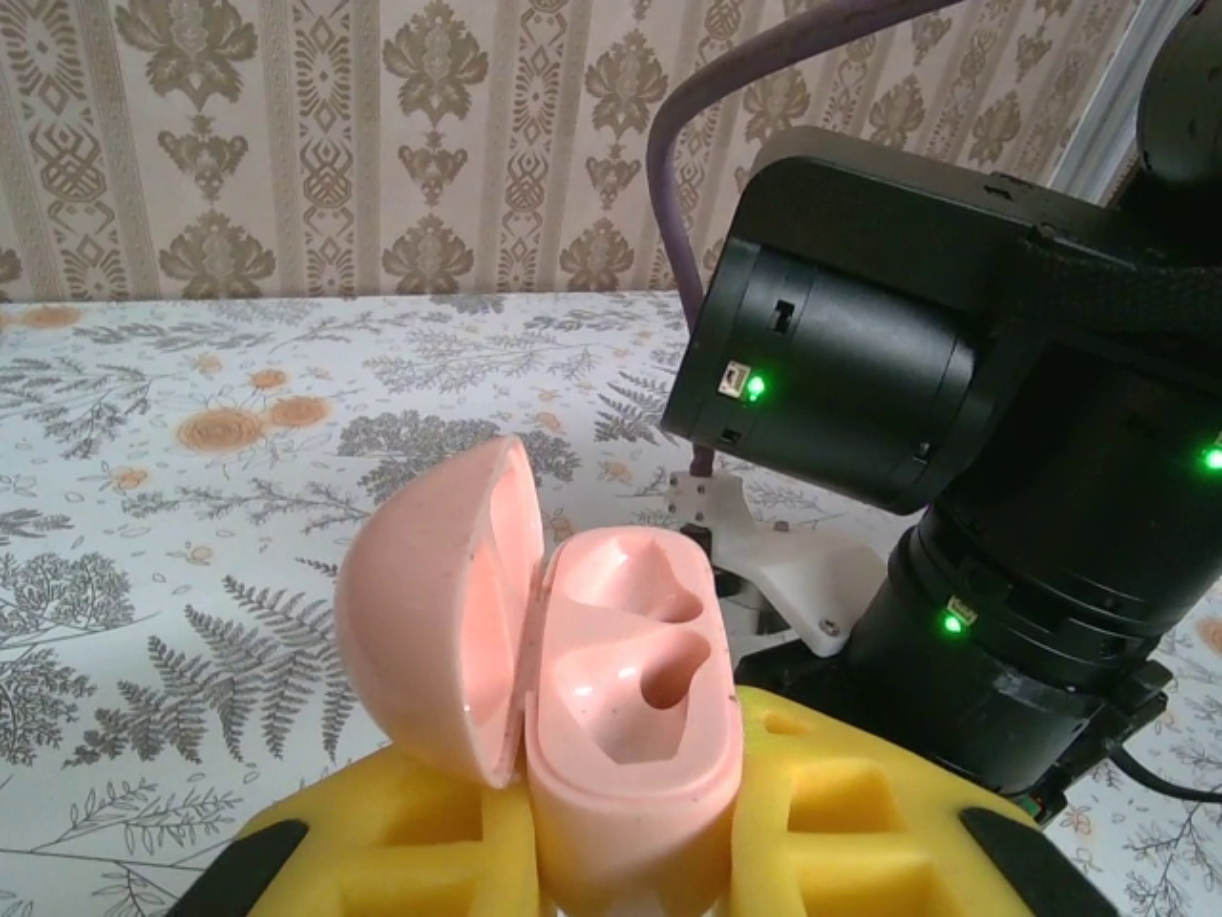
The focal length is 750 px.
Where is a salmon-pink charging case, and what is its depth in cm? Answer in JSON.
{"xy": [596, 654], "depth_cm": 7.7}
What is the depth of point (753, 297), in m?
0.140
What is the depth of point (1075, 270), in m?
0.124
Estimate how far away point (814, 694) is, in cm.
19.3
